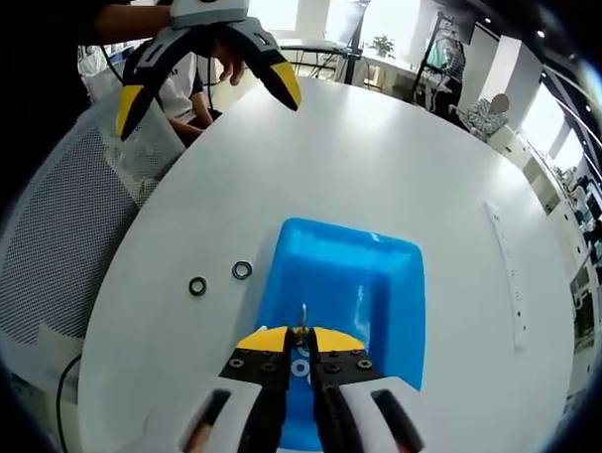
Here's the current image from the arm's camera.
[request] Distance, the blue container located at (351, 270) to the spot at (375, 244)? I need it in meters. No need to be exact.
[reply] The distance is about 0.04 meters.
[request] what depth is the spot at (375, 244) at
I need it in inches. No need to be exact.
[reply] Close to 7 inches.
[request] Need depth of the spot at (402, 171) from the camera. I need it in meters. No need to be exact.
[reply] Around 0.31 meters.
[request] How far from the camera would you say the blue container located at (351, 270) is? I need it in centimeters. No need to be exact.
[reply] Depth: 20 centimeters.
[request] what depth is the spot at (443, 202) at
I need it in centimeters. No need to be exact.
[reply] Around 29 centimeters.
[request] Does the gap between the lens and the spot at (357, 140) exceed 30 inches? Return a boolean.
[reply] false
